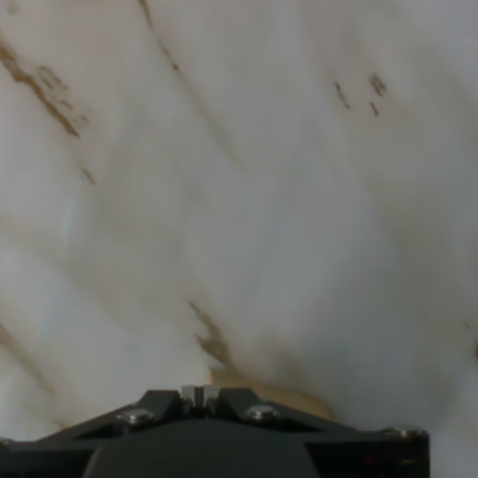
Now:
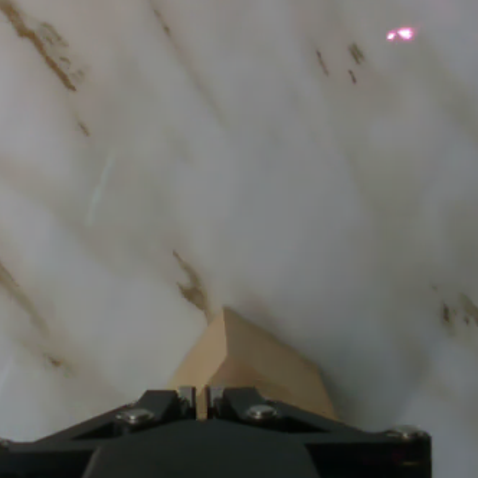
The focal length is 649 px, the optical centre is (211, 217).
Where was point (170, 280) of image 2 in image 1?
[187, 332]
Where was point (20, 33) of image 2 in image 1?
[16, 78]
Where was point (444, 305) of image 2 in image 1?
[476, 344]
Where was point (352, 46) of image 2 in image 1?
[372, 77]
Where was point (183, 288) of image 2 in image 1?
[202, 340]
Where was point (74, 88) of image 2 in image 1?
[76, 134]
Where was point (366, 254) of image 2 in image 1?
[393, 294]
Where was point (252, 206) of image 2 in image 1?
[271, 250]
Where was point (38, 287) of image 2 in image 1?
[43, 348]
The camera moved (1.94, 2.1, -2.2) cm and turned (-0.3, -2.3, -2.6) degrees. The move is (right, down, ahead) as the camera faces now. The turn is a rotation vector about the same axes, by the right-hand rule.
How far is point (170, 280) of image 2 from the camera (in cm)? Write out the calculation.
In image 1: (187, 332)
Lens distortion: small
Corrected for the turn = (187, 332) rotated by (0.3, 2.3, 2.6) degrees = (208, 328)
Disparity in y = 328 - 280 = 48 px
Pixels from centre = 328 - 217 = 111 px
Depth = (focal length × move down - pixels from centre × move ahead) / disparity = (649 × 2.1 - 111 × (-2.2)) / 48 = (1362.9 - (-244.2)) / 48 = 1607.1 / 48 = 33.5 cm
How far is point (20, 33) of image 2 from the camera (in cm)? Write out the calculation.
In image 1: (16, 78)
Lens distortion: small
Corrected for the turn = (16, 78) rotated by (0.3, 2.3, 2.6) degrees = (50, 68)
Disparity in y = 68 - 33 = 35 px
Pixels from centre = 68 - 217 = -149 px
Depth = (focal length × move down - pixels from centre × move ahead) / disparity = (649 × 2.1 - (-149) × (-2.2)) / 35 = (1362.9 - 327.8) / 35 = 1035.1 / 35 = 29.6 cm
